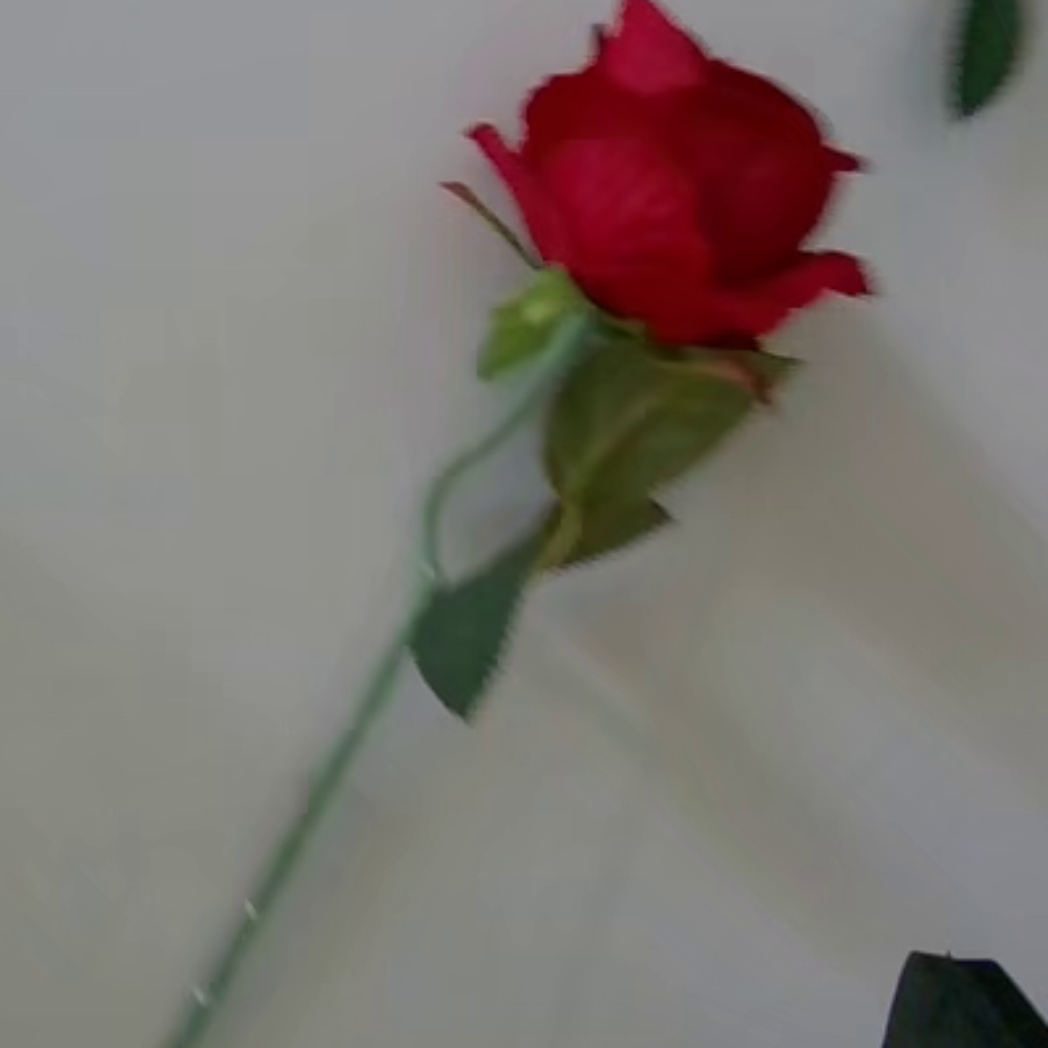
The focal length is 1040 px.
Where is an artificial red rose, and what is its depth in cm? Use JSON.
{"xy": [659, 180], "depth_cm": 20.5}
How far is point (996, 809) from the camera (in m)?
0.362
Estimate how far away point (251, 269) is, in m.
0.246
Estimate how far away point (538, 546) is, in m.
0.266
